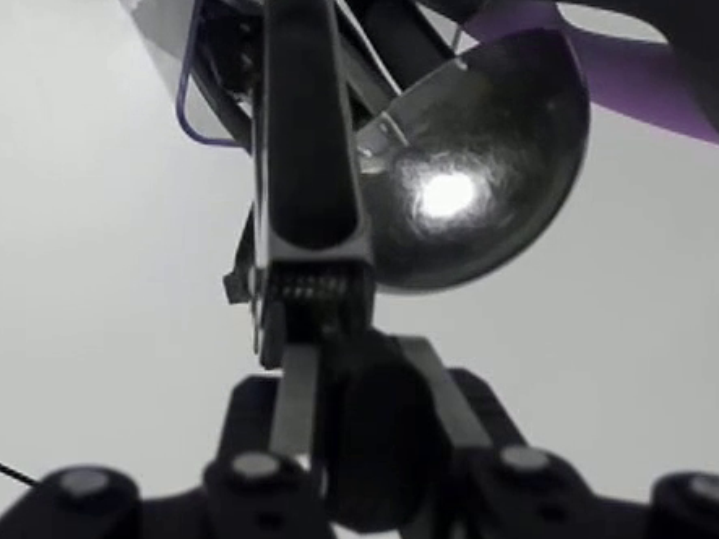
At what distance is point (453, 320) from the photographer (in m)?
0.711

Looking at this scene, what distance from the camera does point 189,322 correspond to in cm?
64.6

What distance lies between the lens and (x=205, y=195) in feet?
2.004

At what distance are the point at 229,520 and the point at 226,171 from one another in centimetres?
50.4

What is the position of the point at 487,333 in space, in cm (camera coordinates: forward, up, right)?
(72.6, -4.0, 7.7)

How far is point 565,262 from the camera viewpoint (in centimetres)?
72.0

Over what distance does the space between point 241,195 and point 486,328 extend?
0.194 meters

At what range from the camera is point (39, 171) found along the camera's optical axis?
56.9cm

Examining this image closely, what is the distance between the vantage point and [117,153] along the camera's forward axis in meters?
0.581

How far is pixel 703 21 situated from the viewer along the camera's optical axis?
33.7 centimetres

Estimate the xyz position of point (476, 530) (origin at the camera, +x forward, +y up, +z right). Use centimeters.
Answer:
(13.1, -3.0, 1.3)

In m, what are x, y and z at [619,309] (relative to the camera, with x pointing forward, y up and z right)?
(0.752, -0.026, 0.160)

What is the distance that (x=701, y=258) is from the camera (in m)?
0.755

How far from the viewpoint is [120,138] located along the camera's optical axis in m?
0.578
